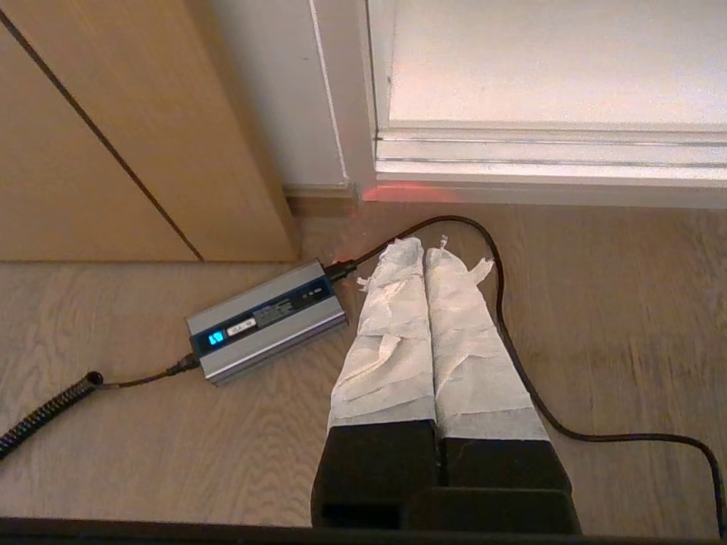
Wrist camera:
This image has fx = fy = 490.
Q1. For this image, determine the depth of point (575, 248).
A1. 768 mm, roughly.

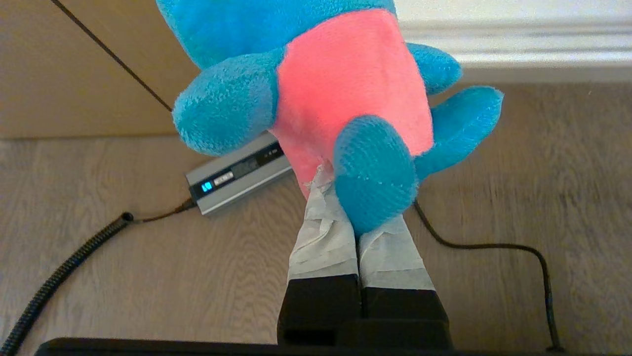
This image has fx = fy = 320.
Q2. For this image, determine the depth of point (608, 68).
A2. 681 mm, roughly.

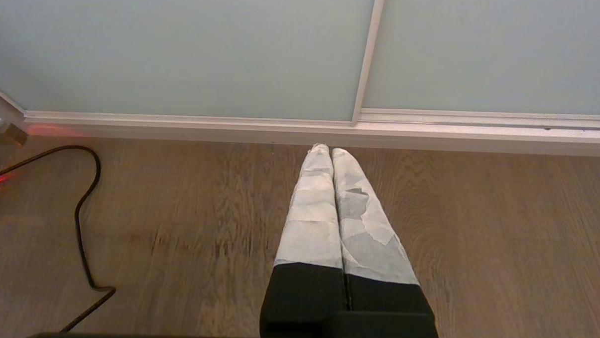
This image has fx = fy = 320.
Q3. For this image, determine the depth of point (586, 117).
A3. 680 mm, roughly.

